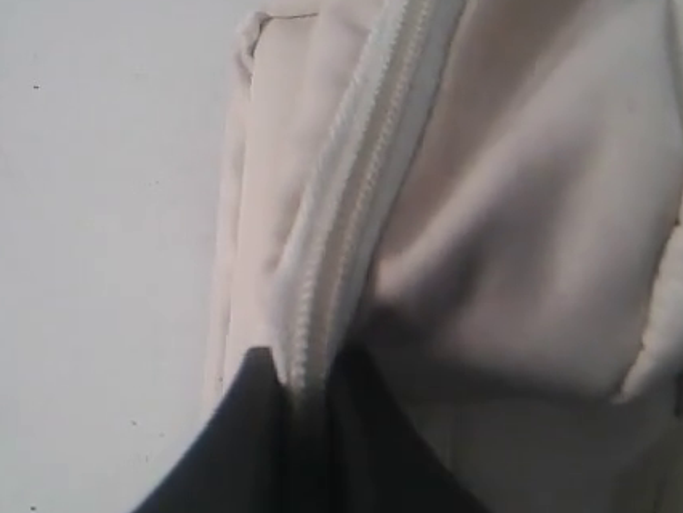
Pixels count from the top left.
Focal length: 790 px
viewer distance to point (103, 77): 35 centimetres
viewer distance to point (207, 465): 8 centimetres
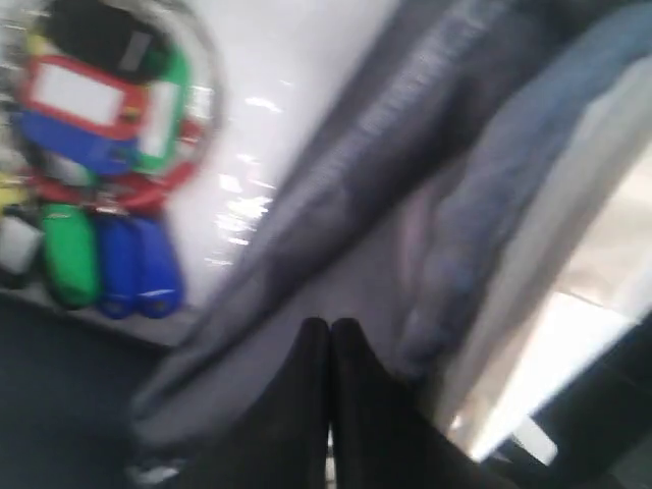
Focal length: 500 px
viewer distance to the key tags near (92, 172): 20 centimetres
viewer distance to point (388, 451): 7 centimetres
